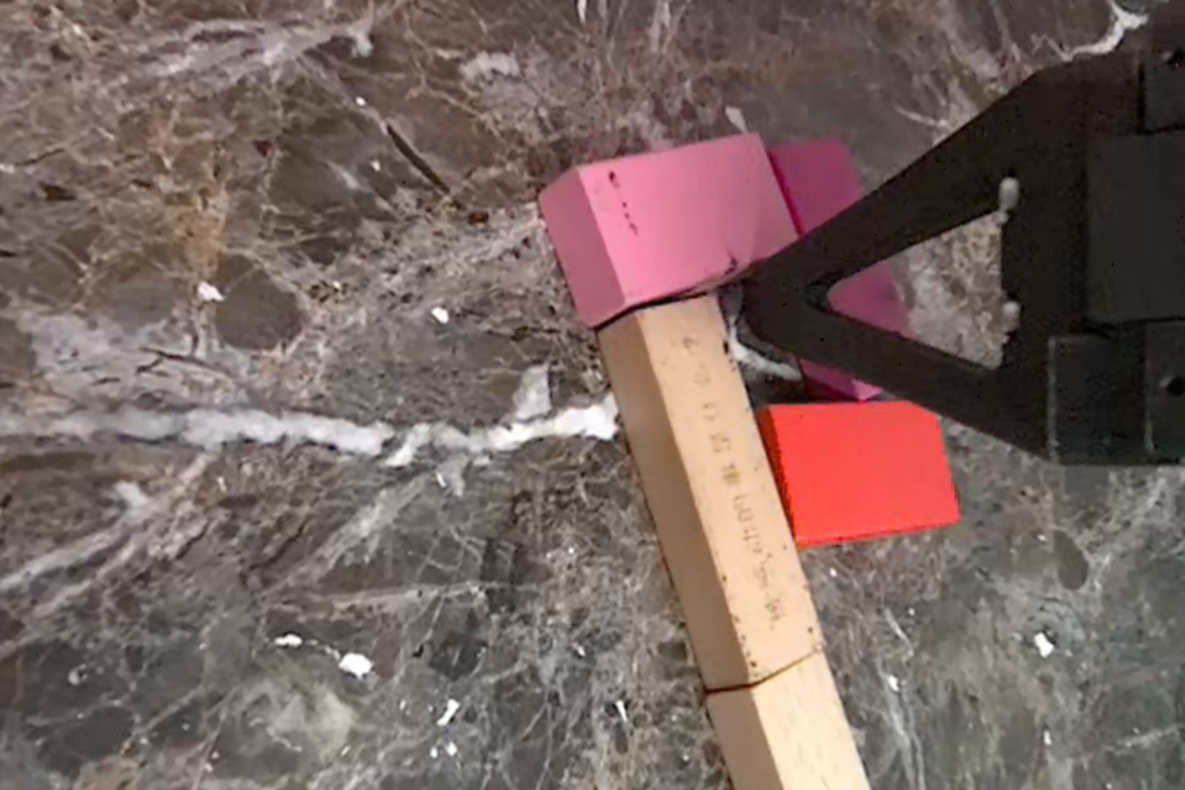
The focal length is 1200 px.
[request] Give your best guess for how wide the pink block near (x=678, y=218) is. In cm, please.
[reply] About 2.9 centimetres
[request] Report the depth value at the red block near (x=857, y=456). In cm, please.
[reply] About 27.6 centimetres
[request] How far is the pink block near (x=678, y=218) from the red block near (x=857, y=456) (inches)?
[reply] About 2.6 inches
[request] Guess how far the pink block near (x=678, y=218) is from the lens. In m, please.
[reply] About 0.260 metres
